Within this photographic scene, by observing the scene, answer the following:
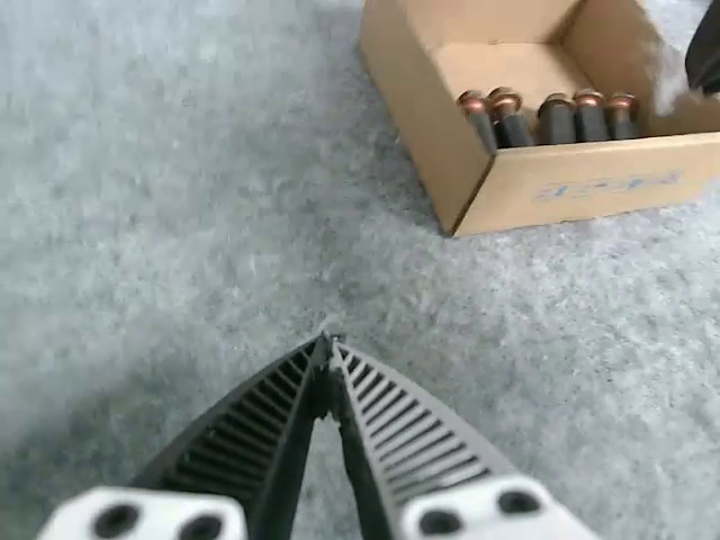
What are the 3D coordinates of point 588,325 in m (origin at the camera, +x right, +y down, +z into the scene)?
(0.101, 0.025, 0.225)

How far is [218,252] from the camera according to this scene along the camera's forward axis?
211mm

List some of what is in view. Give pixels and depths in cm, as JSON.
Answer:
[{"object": "box", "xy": [585, 186], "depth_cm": 23.2}]

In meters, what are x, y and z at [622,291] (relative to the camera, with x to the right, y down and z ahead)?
(0.123, 0.011, 0.240)

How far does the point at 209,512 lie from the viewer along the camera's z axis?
2.82 inches

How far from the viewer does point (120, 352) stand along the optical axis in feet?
0.594

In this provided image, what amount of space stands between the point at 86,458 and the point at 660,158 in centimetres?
25.9

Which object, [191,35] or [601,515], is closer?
[601,515]

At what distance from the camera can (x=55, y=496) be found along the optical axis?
154 mm

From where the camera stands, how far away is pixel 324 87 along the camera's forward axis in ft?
0.927

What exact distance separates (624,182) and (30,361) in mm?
258

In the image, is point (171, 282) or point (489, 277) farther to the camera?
point (489, 277)

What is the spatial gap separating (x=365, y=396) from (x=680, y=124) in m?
0.270

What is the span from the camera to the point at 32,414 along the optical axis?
0.541 ft

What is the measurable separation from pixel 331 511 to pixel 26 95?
9.02 inches

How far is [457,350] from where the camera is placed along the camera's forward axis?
0.206 metres

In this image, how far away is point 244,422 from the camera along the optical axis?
9.6cm

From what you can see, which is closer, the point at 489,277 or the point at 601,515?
the point at 601,515
